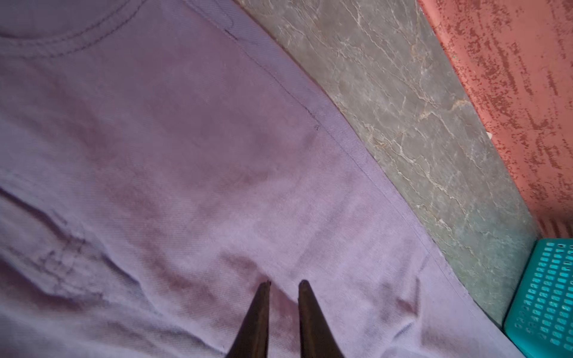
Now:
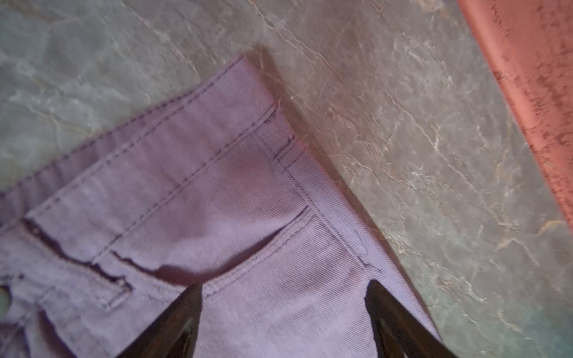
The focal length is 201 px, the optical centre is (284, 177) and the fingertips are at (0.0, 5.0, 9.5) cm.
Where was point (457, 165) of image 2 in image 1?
[378, 41]
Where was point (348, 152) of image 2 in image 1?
[281, 15]
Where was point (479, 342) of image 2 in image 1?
[413, 197]
